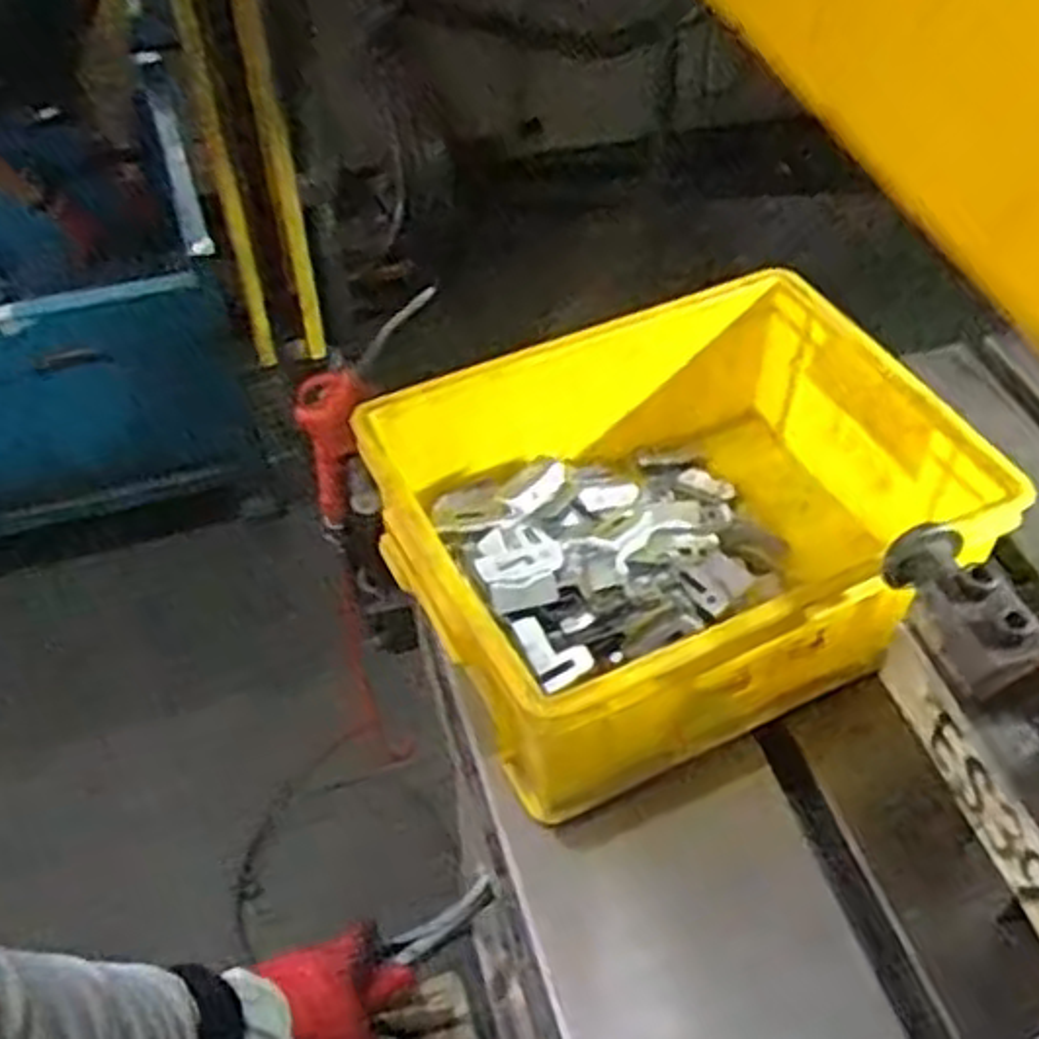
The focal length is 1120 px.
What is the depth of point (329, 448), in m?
0.835
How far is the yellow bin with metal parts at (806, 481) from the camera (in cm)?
72.2
